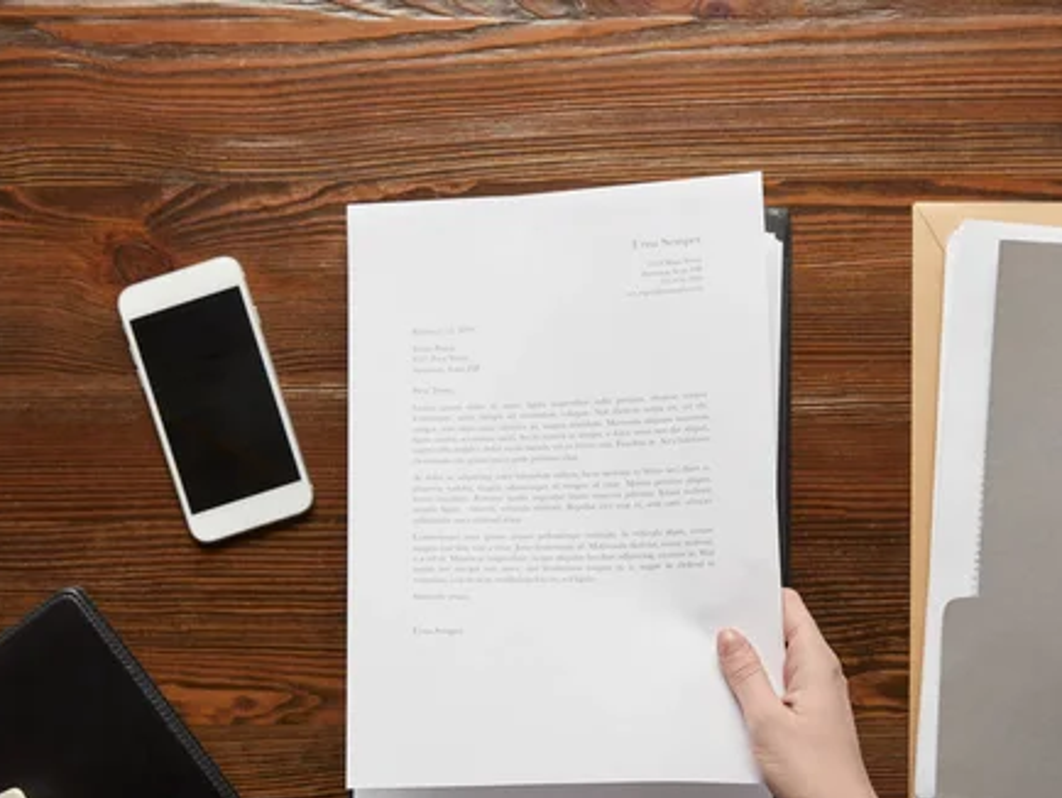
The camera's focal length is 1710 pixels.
How far does the white smartphone extend at its longest? Answer: Somewhere around 14 cm.
What gripper opening do I need for the white smartphone? Answer: Best guess: 6 cm.
